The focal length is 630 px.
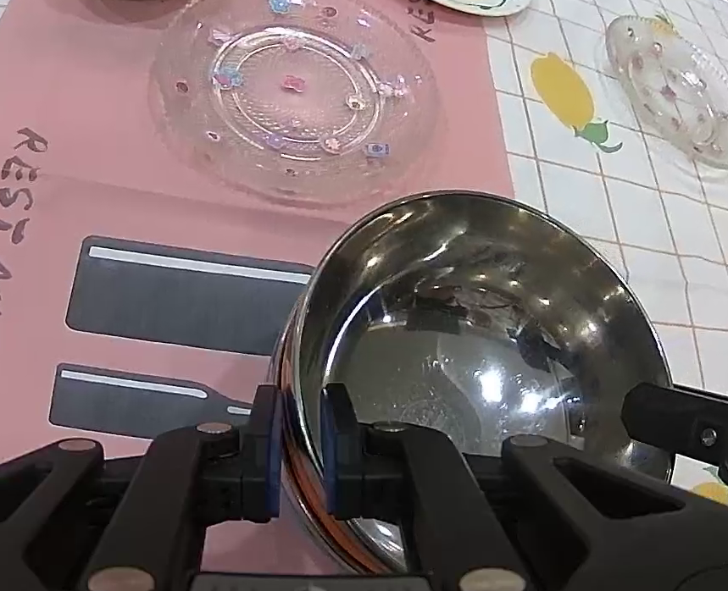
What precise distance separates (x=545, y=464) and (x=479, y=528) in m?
0.022

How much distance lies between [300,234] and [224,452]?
0.610 feet

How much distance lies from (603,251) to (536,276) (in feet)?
0.499

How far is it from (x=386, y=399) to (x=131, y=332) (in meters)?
0.112

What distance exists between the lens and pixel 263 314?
10.28 inches

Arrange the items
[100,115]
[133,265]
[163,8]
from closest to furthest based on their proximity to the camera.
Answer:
1. [133,265]
2. [100,115]
3. [163,8]

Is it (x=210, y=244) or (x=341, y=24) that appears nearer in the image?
(x=210, y=244)

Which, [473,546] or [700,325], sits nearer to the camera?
[473,546]

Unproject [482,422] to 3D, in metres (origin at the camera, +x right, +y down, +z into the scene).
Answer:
(0.038, 0.041, 0.199)

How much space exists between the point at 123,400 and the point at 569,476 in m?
0.184

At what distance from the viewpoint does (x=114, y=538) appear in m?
0.068

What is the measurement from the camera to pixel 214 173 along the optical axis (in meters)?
0.281

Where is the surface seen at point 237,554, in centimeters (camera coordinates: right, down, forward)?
(-4.5, 9.6, 21.6)

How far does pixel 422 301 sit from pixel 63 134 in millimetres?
187

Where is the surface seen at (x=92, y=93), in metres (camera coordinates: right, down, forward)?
(-0.132, -0.098, 0.278)

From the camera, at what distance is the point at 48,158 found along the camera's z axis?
257 millimetres

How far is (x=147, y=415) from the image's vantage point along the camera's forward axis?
229 millimetres

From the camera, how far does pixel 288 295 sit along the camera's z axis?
268 mm

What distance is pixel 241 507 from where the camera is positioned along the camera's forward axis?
0.097m

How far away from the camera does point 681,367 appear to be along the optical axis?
323 millimetres

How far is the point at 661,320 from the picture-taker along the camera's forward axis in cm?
33.1

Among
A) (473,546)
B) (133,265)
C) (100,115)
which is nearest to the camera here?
(473,546)
